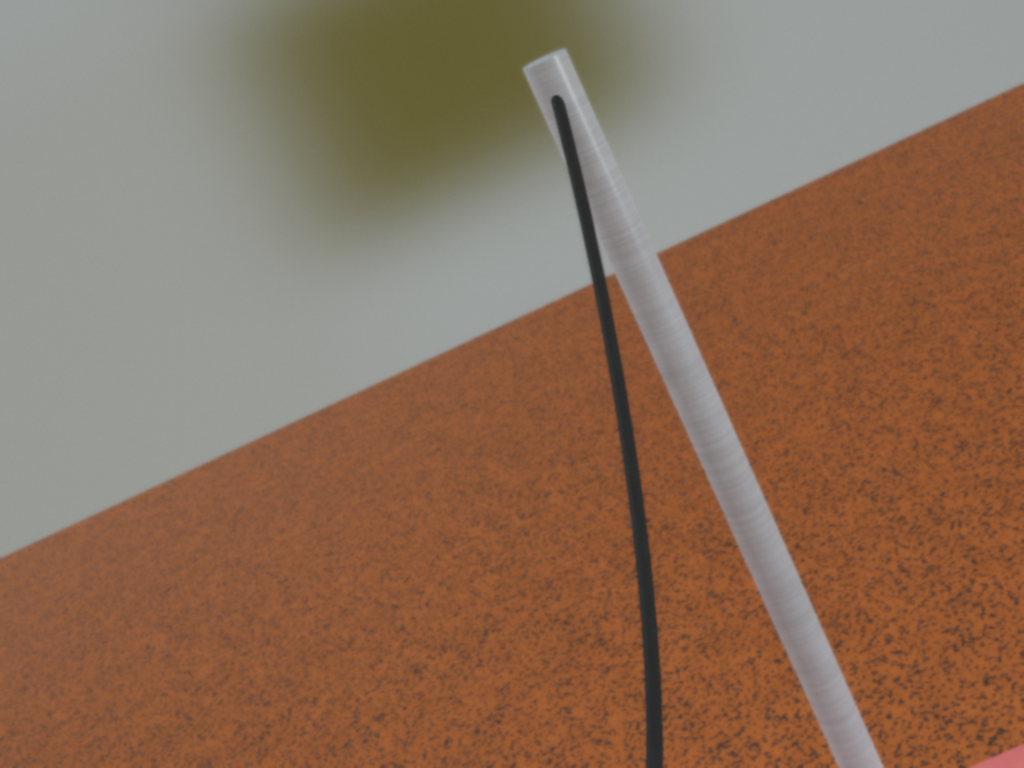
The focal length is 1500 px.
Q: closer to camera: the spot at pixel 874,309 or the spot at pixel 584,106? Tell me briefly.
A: the spot at pixel 584,106
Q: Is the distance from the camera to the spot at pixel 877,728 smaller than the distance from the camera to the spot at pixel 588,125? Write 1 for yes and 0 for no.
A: 0
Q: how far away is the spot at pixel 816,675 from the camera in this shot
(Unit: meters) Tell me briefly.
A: About 0.61 m from the camera.
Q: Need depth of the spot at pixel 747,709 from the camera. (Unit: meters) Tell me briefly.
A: Somewhere near 2.22 m.
